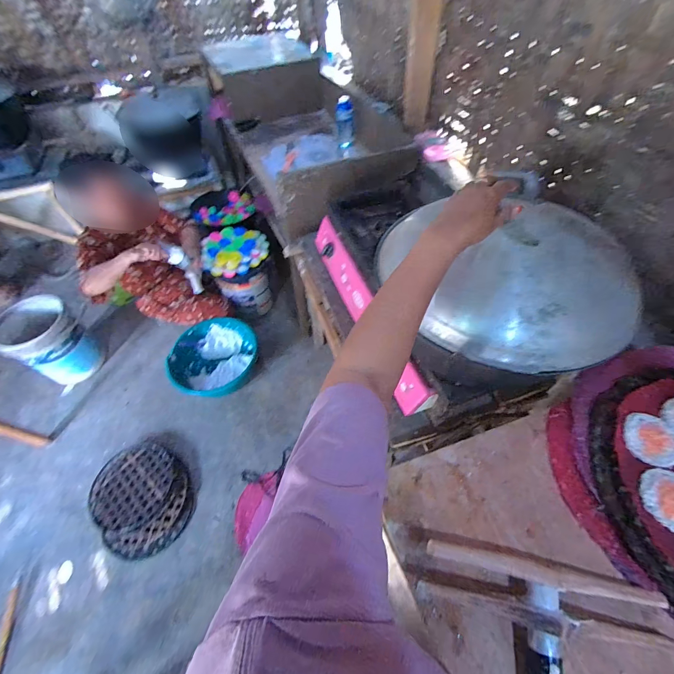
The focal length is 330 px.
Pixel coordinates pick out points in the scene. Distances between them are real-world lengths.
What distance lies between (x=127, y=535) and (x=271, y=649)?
4.869ft

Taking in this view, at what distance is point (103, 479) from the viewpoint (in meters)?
1.352

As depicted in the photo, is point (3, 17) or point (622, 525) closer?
point (622, 525)

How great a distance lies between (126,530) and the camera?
125.8 cm

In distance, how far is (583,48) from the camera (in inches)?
30.02

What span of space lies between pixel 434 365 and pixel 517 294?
23.8cm

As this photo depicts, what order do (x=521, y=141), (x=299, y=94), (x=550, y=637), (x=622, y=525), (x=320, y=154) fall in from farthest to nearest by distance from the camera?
(x=299, y=94)
(x=320, y=154)
(x=521, y=141)
(x=622, y=525)
(x=550, y=637)

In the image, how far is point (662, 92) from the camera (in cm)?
65.6

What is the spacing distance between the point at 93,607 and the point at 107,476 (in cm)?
44.0

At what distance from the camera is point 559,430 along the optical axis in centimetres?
54.3

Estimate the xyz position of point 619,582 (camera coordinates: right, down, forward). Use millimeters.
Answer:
(373, 324, 430)

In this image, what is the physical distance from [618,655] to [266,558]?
1.661 ft

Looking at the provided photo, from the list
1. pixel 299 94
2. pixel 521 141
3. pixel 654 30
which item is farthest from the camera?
pixel 299 94

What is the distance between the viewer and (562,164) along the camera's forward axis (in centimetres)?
91.5

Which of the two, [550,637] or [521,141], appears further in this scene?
[521,141]

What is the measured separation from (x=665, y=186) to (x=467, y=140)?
2.344ft

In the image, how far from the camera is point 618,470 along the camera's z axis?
19.18 inches

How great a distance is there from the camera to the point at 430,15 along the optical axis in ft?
3.680

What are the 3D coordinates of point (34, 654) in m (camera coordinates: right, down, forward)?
(-1.000, 1.047, 1.075)

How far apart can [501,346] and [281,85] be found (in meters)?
1.940

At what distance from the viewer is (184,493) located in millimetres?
1345

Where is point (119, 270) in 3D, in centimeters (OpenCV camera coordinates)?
(-83.6, -25.5, 125.2)

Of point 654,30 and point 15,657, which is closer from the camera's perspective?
point 654,30
